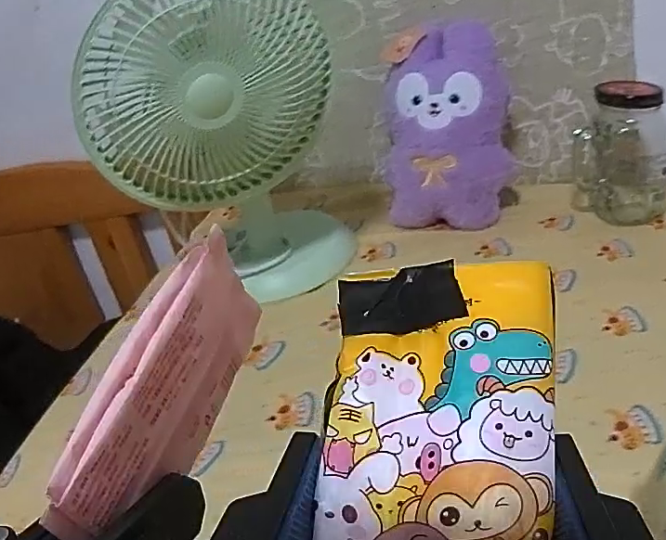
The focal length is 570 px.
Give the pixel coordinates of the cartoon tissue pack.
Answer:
(446,431)

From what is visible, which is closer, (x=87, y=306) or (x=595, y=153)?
(x=595, y=153)

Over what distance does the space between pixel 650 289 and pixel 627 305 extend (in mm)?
34

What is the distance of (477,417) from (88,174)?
820mm

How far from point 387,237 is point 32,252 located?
2.209 feet

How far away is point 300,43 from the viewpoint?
432 millimetres

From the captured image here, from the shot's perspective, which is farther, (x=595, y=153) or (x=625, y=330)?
(x=595, y=153)

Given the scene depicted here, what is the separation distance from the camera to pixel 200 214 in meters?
0.777

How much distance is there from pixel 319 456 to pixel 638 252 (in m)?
0.474

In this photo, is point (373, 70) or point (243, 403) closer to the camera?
point (243, 403)

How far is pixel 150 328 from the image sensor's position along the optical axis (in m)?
0.135

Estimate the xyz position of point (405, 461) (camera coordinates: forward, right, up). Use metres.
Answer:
(0.105, 0.013, -0.037)

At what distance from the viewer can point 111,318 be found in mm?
972

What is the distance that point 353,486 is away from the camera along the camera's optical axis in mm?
106

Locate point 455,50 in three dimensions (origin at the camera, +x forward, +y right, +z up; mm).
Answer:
(571, 123, 236)

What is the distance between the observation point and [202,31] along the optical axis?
40.2 centimetres

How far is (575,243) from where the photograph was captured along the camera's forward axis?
0.525 metres

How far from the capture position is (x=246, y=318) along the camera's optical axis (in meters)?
0.165
